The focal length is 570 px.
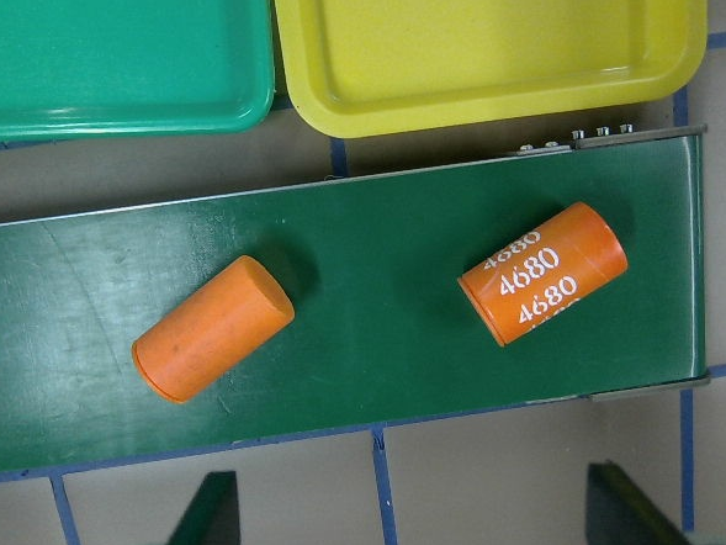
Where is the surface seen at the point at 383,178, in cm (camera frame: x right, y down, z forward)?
(1.2, -5.4, 32.9)

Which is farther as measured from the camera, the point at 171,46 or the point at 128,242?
the point at 171,46

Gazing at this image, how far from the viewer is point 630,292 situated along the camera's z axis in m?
0.347

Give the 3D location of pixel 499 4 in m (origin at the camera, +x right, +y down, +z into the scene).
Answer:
(0.089, -0.175, 0.373)

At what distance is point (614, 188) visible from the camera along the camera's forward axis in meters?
0.334

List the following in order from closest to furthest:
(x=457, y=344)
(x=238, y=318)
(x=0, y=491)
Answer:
(x=238, y=318) → (x=457, y=344) → (x=0, y=491)

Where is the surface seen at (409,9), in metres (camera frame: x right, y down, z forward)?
(0.030, -0.171, 0.371)

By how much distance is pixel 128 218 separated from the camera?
1.084ft

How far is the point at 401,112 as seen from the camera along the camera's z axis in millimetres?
359

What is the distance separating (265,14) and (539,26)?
0.177 meters

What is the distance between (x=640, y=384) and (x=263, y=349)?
23.6cm

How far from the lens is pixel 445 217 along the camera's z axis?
0.335 meters

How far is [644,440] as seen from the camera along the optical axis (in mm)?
445

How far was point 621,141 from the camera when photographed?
328mm

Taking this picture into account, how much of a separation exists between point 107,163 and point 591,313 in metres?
0.329

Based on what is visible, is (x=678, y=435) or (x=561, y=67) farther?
(x=678, y=435)

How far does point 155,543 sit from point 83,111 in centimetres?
32.6

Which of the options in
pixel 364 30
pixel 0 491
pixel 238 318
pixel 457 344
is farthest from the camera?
pixel 0 491

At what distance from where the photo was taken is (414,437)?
437 mm

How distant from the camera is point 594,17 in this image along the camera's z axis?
376mm

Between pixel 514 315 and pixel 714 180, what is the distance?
207 millimetres

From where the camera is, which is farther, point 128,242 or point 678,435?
point 678,435

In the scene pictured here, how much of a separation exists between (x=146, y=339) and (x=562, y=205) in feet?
0.828
